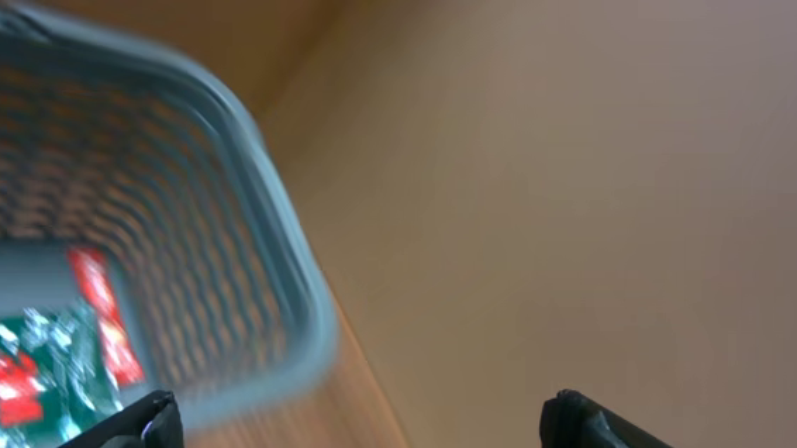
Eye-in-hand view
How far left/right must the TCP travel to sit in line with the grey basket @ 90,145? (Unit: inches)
Roughly 9.6 inches to the left for the grey basket @ 90,145.
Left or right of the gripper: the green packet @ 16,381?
From what I can see, left.
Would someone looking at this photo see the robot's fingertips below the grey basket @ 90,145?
Yes.
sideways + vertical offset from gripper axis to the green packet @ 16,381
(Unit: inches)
In the end effector's frame, pointing the fingers straight at the green packet @ 16,381 calls for a shift of 12.3 inches to the left and 8.0 inches down.
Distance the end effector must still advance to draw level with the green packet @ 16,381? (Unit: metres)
Approximately 0.238 metres.
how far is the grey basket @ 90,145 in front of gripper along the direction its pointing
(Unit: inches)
12.8 inches more.
